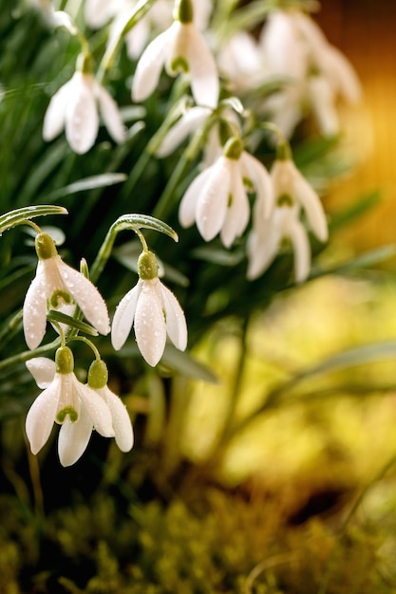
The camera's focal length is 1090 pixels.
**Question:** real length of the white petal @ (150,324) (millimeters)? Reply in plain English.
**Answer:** Judging from the image, the white petal @ (150,324) is about 17 mm long.

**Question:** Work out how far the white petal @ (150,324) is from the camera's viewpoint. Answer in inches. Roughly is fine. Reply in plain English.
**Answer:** In this image, the depth of the white petal @ (150,324) is roughly 9 in.

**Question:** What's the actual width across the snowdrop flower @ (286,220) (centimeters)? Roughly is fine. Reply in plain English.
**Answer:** The physical width of the snowdrop flower @ (286,220) comes out to 2 cm.

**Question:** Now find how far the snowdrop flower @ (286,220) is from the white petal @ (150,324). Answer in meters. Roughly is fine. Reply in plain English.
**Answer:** distance from the white petal @ (150,324) to the snowdrop flower @ (286,220) is roughly 0.07 m

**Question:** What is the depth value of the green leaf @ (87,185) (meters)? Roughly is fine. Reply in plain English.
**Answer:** The green leaf @ (87,185) is at a depth of 0.27 m.

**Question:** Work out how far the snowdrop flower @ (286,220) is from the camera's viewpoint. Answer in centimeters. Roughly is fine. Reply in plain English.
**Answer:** The estimated depth of the snowdrop flower @ (286,220) from the camera is 27 cm.

